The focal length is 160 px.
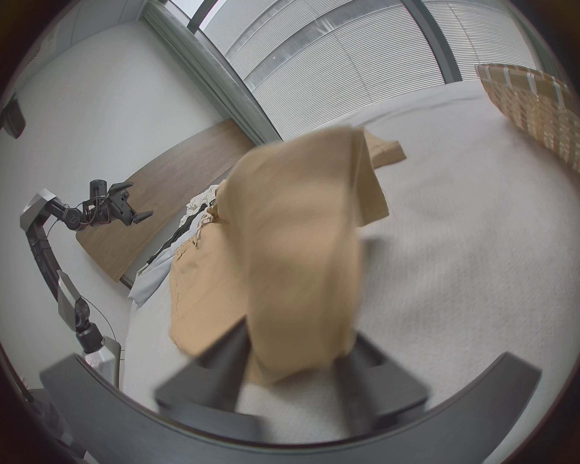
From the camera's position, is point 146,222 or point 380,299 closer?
point 380,299

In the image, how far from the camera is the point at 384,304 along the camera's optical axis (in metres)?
0.061

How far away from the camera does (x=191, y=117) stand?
3.254 feet

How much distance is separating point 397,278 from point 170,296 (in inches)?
13.33

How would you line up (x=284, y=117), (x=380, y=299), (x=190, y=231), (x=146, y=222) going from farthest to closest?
(x=284, y=117)
(x=146, y=222)
(x=190, y=231)
(x=380, y=299)

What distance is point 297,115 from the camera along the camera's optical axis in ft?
3.586

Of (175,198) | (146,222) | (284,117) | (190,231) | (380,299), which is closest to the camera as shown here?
(380,299)

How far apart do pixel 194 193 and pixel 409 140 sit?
3.829 ft

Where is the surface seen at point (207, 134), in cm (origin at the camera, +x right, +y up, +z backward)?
(-65.9, 79.5, -105.2)

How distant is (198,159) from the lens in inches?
39.34

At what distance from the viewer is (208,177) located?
1046 millimetres

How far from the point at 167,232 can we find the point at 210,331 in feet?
3.366

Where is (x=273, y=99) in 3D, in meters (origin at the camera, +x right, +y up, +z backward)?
(-0.132, 1.119, -1.062)

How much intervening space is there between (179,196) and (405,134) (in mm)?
1163

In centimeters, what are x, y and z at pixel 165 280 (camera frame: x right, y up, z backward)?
(-31.1, -12.0, -32.1)

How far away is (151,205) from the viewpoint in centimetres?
76.6

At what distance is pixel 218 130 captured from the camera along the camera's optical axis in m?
1.118

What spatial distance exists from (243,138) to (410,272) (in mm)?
1583

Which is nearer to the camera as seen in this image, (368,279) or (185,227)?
(368,279)

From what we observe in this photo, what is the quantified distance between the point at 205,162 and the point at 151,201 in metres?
0.484

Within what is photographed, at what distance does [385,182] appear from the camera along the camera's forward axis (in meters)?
0.124

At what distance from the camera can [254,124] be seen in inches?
45.46

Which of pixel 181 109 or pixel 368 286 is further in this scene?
pixel 181 109
